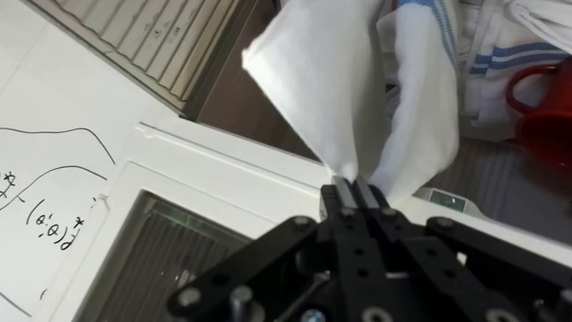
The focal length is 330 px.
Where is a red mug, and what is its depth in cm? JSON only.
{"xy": [549, 112], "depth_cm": 27.3}
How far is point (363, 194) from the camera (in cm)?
14.6
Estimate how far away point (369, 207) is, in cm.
13.6
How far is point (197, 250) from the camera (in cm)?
23.8
